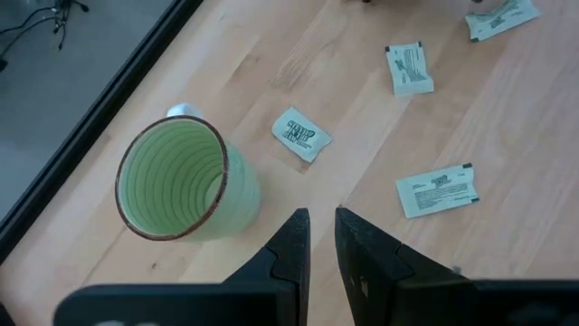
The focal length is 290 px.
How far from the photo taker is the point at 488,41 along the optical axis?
27.3 cm

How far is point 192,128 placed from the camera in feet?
0.701

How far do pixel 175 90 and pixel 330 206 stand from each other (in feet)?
0.770

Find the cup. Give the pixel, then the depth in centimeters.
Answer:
(181,181), 26.0 centimeters

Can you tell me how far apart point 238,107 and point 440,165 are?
210 mm

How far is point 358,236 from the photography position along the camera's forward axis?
3.13 inches

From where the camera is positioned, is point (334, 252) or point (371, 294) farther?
point (334, 252)

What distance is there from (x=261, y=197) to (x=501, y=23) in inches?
11.00

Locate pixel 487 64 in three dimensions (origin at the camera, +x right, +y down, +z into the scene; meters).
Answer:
(0.180, -0.093, 0.267)

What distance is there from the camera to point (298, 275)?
0.061 metres

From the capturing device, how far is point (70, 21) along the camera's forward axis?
1.834 metres

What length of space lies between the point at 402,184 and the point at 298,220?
0.613ft

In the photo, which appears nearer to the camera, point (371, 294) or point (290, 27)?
point (371, 294)

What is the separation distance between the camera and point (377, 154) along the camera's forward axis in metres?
0.269

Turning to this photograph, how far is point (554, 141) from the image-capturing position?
0.235 m

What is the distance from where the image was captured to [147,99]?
360mm

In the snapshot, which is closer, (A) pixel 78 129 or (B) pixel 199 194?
(B) pixel 199 194

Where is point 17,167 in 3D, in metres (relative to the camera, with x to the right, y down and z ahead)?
(-1.498, 0.010, 1.585)
